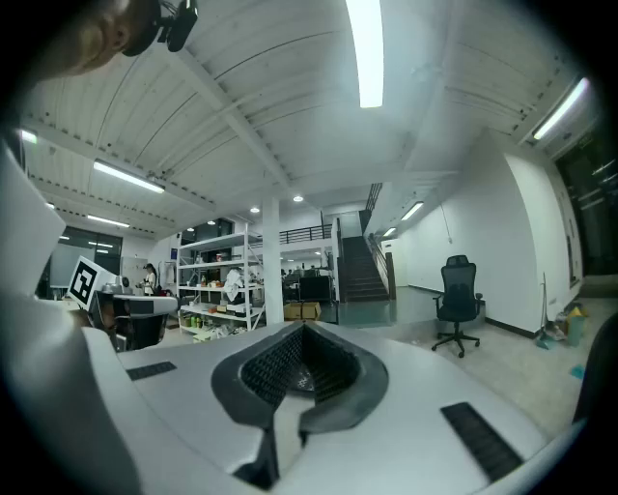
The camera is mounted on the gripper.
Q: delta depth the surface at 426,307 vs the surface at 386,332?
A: 0.46 m
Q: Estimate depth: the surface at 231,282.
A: 2.05 m
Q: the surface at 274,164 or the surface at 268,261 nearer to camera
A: The surface at 274,164
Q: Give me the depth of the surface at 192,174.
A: 1.97 m
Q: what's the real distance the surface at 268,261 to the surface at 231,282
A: 0.71 m
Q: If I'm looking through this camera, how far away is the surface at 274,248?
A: 2.55 m
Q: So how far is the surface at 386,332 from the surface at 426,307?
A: 1.30 m
